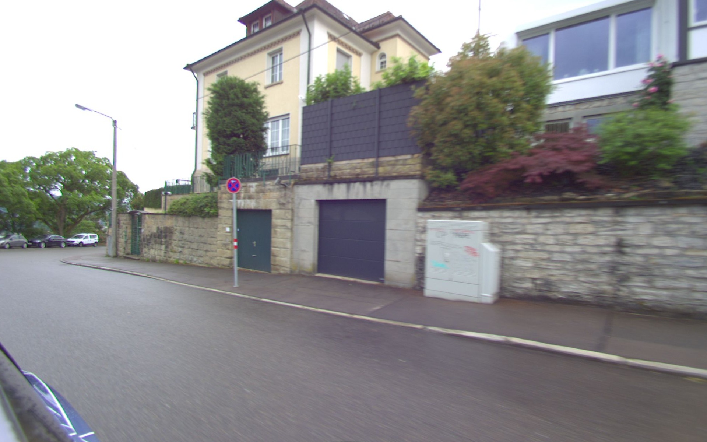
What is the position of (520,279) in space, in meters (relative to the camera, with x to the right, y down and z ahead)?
(3.47, 1.18, 7.40)

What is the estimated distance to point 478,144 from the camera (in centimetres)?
821

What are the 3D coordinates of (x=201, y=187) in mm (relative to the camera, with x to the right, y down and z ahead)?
(-9769, -2110, 24469)

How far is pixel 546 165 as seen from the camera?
6.96 m

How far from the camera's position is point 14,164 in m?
45.2

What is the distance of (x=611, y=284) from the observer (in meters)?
6.45

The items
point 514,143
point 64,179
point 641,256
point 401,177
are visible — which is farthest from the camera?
point 64,179

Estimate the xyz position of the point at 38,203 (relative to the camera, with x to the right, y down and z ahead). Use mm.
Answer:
(-38539, -1975, 45730)

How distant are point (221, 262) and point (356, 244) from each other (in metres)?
6.49

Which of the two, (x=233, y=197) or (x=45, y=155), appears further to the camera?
(x=45, y=155)

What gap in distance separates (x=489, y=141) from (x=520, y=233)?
7.03 ft

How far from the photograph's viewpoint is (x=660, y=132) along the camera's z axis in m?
6.26

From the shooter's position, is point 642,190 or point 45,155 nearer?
point 642,190

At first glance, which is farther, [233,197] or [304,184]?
[233,197]

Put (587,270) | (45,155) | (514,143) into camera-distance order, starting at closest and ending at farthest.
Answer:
(587,270), (514,143), (45,155)

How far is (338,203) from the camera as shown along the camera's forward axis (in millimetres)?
10837

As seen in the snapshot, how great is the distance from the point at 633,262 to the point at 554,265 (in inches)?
47.9

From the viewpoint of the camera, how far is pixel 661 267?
19.8 feet

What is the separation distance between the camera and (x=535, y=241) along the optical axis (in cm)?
721

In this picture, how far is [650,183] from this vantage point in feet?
21.1

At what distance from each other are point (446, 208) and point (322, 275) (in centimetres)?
435

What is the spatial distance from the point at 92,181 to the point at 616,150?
69.3 metres

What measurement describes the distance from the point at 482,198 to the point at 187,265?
12680 mm
